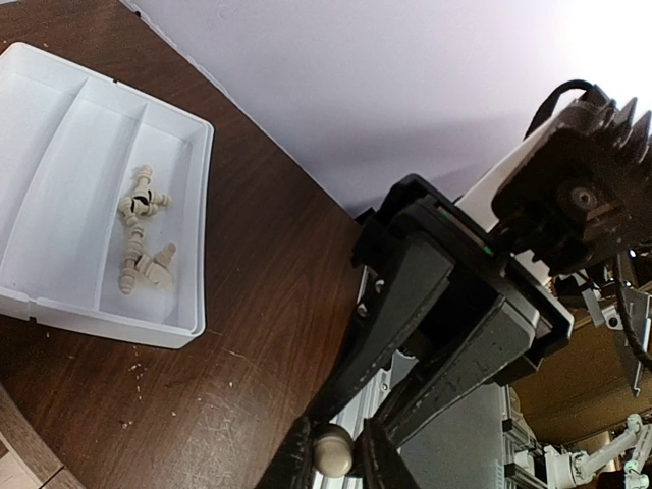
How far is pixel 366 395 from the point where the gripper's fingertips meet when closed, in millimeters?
344

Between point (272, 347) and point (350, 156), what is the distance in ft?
1.294

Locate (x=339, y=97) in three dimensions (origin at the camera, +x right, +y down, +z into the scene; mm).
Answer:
(7, -270, 549)

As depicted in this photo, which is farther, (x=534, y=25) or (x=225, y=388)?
(x=534, y=25)

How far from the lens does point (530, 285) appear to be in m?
0.124

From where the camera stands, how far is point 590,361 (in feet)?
6.627

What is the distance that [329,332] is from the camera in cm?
42.4

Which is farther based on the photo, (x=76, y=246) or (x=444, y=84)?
(x=444, y=84)

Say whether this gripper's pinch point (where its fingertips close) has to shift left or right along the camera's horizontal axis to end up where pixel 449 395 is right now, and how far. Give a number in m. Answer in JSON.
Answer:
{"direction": "right", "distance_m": 0.036}

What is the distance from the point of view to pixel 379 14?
17.77 inches

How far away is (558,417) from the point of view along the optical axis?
2.001 metres

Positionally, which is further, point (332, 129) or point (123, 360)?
point (332, 129)

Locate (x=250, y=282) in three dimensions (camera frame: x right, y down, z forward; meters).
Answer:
(-0.095, 0.031, 0.372)

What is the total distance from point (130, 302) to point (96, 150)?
0.170 metres

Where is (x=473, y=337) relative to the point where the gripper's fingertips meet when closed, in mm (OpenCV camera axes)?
(45, -25, 13)

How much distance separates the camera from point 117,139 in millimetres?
314

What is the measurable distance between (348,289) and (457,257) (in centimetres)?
38.6

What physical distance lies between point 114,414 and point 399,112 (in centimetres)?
57.0

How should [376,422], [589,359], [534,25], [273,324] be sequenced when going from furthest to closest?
[589,359]
[534,25]
[273,324]
[376,422]

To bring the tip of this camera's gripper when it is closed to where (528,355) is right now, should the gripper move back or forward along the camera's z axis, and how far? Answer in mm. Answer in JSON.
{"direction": "forward", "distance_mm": 37}

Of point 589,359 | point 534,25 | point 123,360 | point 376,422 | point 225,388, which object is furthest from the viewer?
point 589,359

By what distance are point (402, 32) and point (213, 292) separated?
0.474 meters

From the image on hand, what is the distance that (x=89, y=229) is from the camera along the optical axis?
0.252 meters

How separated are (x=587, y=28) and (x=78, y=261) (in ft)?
2.454

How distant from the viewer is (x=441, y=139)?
559 mm

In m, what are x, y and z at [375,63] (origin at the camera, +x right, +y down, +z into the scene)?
(0.066, -0.313, 0.503)

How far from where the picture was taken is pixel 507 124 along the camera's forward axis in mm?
514
